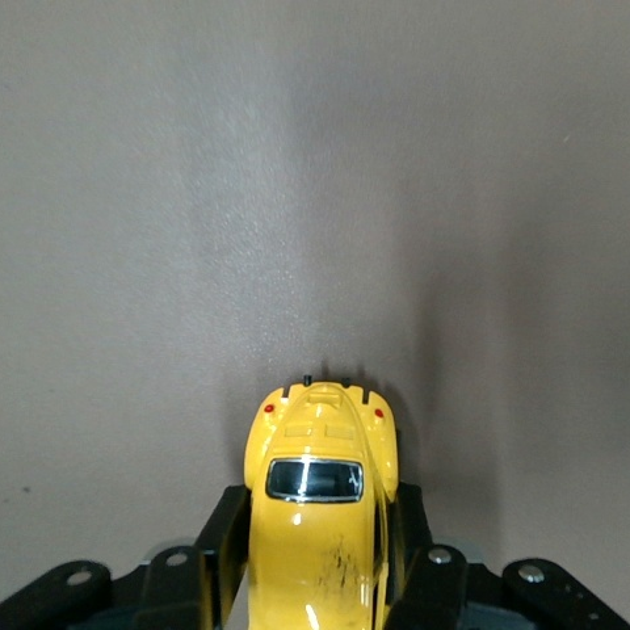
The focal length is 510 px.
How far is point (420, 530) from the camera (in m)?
0.131
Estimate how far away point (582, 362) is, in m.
0.159
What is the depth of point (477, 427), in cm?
16.3
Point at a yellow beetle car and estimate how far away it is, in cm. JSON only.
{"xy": [320, 465], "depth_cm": 13.6}
